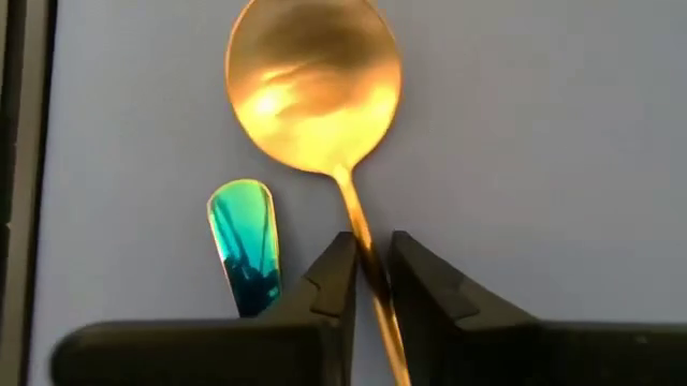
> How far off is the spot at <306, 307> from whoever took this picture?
Roughly 6.1 cm.
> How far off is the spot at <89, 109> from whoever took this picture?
Roughly 11.5 cm.
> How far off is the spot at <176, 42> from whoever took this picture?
Roughly 11.5 cm.
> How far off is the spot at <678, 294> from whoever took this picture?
Roughly 10.6 cm.
